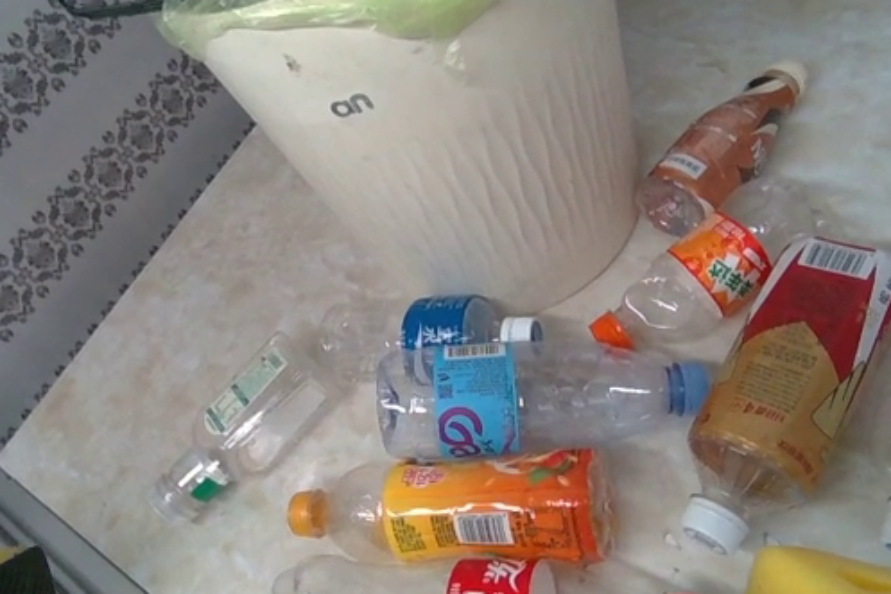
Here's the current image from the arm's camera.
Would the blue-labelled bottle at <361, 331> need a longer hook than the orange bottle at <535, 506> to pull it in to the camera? Yes
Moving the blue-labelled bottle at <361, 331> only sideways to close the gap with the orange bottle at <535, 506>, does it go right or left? Right
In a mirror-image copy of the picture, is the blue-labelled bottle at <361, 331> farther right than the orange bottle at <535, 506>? Yes
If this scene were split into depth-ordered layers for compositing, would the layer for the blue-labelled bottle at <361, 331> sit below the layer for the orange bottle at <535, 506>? Yes
